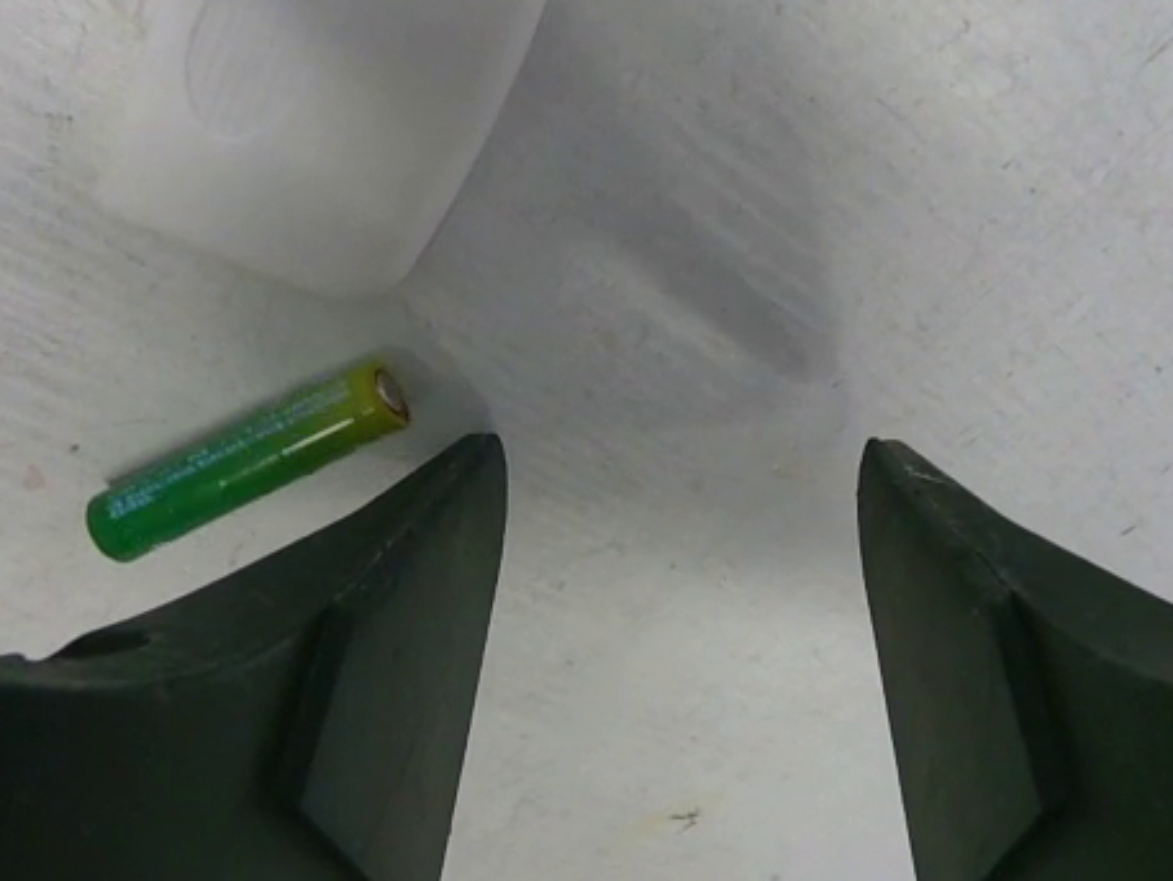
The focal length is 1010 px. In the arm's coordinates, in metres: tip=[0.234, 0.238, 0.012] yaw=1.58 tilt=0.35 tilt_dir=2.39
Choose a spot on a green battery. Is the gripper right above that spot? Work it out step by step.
Green battery: at (311, 427)
Going straight down, the gripper lands at: (667, 423)
Error right in the picture ≈ -0.050 m
Error up in the picture ≈ 0.012 m
Picture right, in the arm's axes = (cos(yaw), sin(yaw)) = (cos(1.58), sin(1.58)) = (-0.009, 1.000)
Picture up, in the arm's axes = (-sin(yaw), cos(yaw)) = (-1.000, -0.009)
Move = error right × picture right + error up × picture up = -0.050 × (-0.009, 1.000) + 0.012 × (-1.000, -0.009) = (-0.012, -0.050) m
Goal = tip + move = (0.234, 0.238) + (-0.012, -0.050) = (0.222, 0.188) m
Length of the move = √((-0.012)² + (-0.050)²) = 0.051 m
Lined up (within 0.02 m)? 0.051 ≥ 0.02, so no
